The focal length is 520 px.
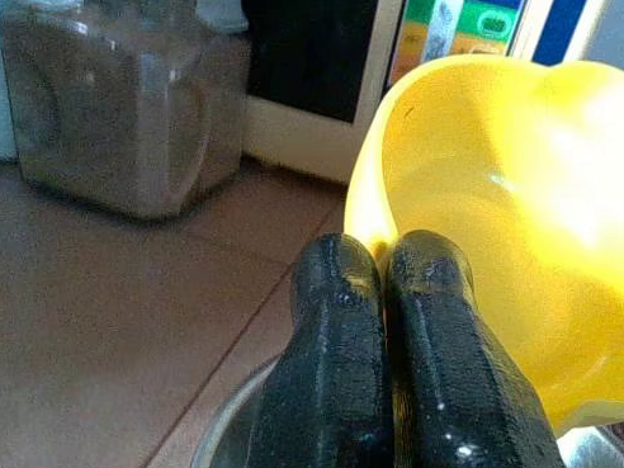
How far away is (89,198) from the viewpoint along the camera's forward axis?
1.010 feet

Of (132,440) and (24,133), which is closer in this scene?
(132,440)

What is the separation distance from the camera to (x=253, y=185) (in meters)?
0.38

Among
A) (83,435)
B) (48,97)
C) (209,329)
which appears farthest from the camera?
(48,97)

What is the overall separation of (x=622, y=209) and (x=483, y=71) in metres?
0.07

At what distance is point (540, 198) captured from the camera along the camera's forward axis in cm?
18.0

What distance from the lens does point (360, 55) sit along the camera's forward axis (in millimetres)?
325

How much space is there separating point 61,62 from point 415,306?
0.859 ft

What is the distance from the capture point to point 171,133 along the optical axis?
0.28 meters

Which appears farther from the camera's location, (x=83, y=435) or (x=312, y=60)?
(x=312, y=60)

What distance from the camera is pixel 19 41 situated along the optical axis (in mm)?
271

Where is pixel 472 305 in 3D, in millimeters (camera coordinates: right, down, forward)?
(24, 11, 74)

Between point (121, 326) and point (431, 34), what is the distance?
0.24m

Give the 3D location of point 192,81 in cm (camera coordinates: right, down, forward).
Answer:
(-6.4, -8.2, 28.0)

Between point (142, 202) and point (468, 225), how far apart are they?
0.20 meters

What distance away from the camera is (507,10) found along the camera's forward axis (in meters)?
0.29

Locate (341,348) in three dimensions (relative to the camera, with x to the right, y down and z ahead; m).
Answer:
(0.004, 0.015, 0.065)

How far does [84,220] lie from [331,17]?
0.640 ft

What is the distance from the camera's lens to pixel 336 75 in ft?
1.10

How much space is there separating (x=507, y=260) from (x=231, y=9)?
21.3cm

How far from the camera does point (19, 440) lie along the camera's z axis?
0.612 ft

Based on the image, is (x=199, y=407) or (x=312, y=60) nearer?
(x=199, y=407)

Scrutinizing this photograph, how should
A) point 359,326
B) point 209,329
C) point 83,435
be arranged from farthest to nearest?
point 209,329 → point 83,435 → point 359,326
